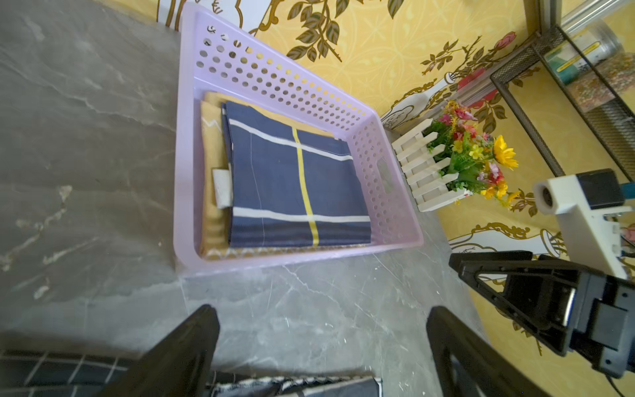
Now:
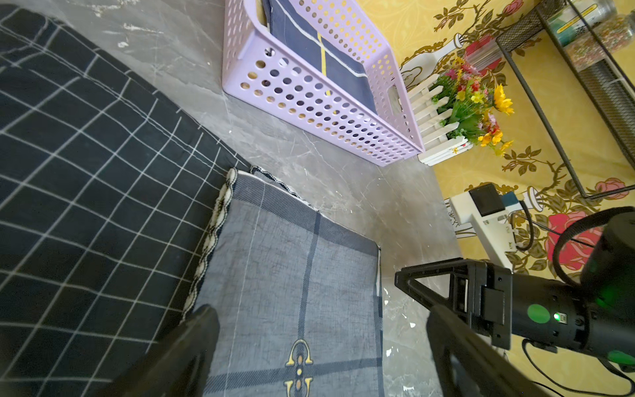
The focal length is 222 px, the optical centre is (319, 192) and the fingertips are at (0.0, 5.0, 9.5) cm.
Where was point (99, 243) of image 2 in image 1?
out of view
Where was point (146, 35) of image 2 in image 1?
[75, 255]
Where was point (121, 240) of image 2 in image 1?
out of view
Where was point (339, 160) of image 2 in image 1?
[327, 275]
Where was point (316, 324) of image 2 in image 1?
out of view
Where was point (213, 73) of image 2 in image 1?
[165, 255]
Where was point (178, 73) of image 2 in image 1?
[118, 286]
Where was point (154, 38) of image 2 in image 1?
[85, 254]
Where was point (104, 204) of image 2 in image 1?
out of view
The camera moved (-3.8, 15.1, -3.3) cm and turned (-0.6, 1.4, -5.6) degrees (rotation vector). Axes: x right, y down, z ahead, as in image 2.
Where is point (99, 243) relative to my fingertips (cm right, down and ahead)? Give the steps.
Match in image 1: out of view, so can't triangulate
Estimated depth ≈ 12.2 cm
Right of the camera ≈ -12.1 cm
Down from the camera ≈ 2.6 cm
From the fingertips = (right, down, depth) - fingertips = (-12.1, 2.6, 12.2) - (0.0, 5.0, 9.5) = (-12.1, -2.4, 2.7) cm
Would closing now pinch that exact spot? no
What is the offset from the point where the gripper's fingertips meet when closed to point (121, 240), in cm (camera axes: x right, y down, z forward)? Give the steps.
Match in image 1: out of view, so can't triangulate
Estimated depth ≈ 12.8 cm
Right of the camera ≈ -11.4 cm
Down from the camera ≈ 2.6 cm
From the fingertips = (right, down, depth) - fingertips = (-11.4, 2.6, 12.8) - (0.0, 5.0, 9.5) = (-11.4, -2.4, 3.3) cm
Would closing now pinch that exact spot? no
